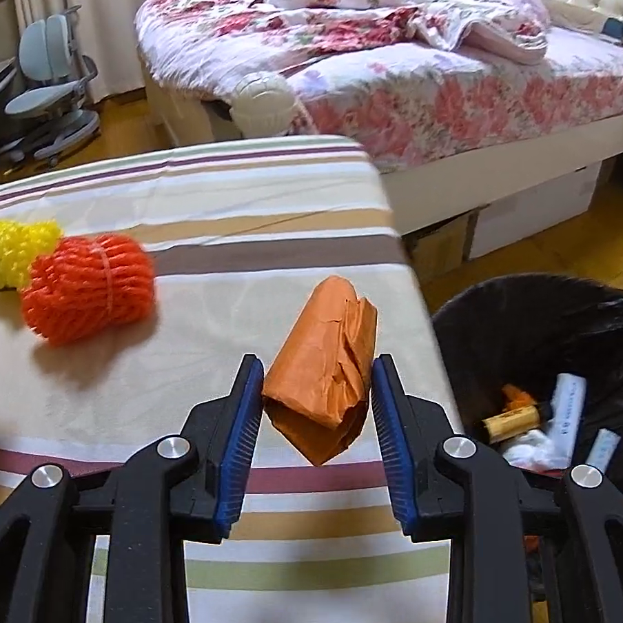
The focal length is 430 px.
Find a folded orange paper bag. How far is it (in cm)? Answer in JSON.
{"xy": [325, 369], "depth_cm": 11.3}
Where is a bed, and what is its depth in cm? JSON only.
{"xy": [386, 65], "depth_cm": 66.7}
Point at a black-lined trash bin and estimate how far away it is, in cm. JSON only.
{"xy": [593, 403], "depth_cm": 32.0}
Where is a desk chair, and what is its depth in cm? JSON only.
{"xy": [49, 87], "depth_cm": 187.5}
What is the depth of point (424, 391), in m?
0.187
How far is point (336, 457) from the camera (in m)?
0.162
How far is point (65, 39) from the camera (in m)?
1.782
